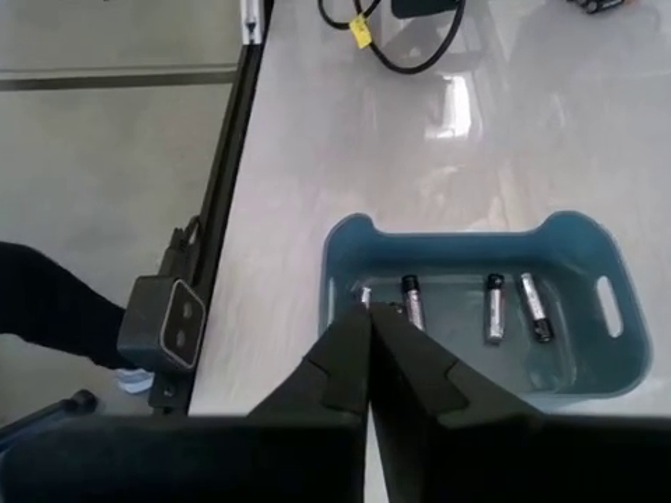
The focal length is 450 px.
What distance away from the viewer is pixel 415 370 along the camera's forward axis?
71 mm

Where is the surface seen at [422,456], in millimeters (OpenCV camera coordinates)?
(12, 29, 65)

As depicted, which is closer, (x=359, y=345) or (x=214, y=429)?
(x=214, y=429)

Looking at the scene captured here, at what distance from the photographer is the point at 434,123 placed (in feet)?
1.24

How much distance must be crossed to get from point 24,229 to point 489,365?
1.49m

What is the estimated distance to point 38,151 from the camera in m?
1.51

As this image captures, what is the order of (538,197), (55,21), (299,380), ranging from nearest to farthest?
(299,380)
(538,197)
(55,21)

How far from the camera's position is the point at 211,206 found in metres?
0.35

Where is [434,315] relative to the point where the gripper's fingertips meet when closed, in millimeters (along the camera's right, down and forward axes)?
(53, 21, 177)

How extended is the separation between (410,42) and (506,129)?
0.14 m

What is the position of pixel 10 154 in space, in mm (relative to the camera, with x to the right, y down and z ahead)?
(-1109, -331, 1516)

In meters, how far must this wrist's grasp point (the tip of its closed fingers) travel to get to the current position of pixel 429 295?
0.19

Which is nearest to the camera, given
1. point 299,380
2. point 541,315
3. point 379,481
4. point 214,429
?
point 214,429

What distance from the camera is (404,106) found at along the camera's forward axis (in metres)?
0.39

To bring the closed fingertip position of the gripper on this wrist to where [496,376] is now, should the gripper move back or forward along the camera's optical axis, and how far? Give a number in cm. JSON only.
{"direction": "forward", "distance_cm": 15.3}

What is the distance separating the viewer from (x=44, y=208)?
1.38 meters

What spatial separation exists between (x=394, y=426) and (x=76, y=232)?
4.825ft

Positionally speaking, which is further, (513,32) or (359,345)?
(513,32)

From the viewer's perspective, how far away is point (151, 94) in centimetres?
163.1

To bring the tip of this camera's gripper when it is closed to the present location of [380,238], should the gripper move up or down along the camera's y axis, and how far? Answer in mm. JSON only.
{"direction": "up", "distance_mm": 27}

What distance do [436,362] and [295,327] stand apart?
22.4 cm

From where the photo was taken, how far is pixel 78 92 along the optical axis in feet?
5.46

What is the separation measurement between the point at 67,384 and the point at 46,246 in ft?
1.38

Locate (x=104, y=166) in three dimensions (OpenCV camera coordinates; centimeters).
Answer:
(-75.2, -27.5, 145.6)

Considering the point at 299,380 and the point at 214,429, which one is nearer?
the point at 214,429

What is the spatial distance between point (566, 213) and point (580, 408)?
0.11 meters

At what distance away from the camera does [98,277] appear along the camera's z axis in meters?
1.24
